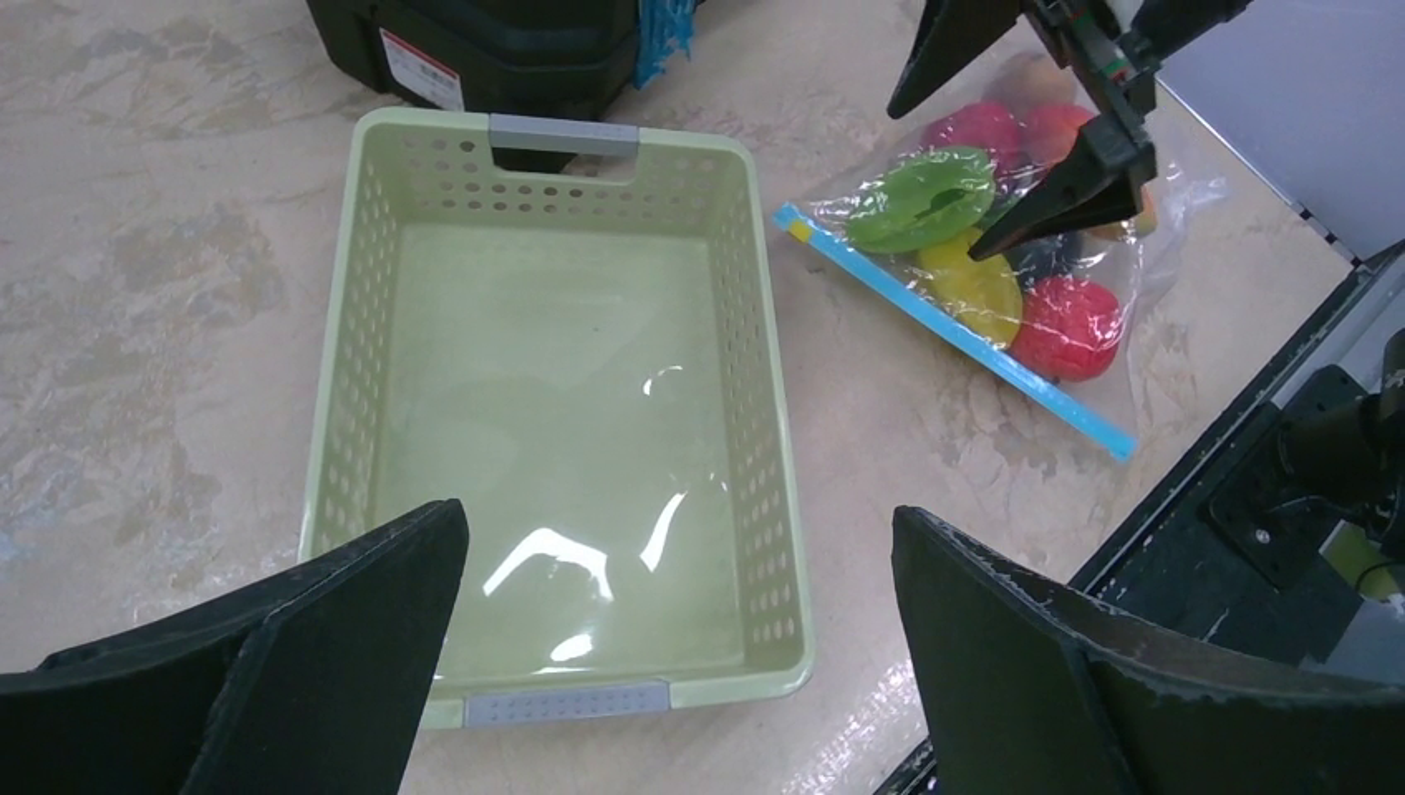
Across, is the basket bigger than 9 centimeters? -> Yes.
How far does the camera sit from the basket? Reply in plain English. -> The depth is 41.3 centimeters.
